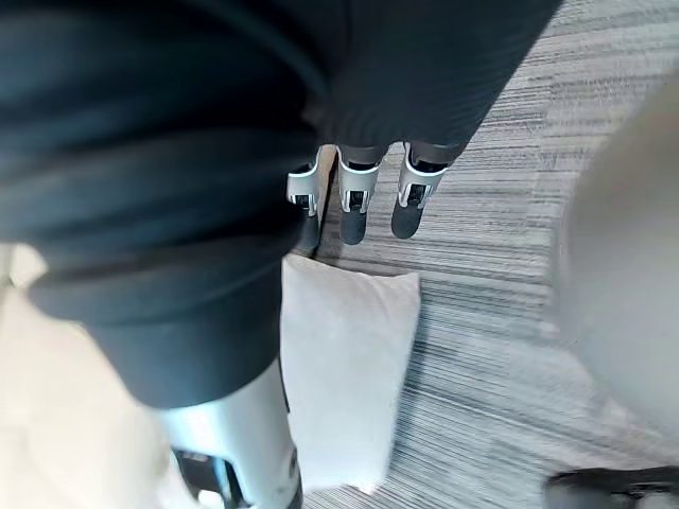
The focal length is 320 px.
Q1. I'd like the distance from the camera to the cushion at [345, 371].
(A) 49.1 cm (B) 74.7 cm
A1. A

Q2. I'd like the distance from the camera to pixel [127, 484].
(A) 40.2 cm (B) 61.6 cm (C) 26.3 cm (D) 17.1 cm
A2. A

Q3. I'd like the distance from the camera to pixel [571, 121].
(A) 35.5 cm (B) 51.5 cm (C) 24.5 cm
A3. B

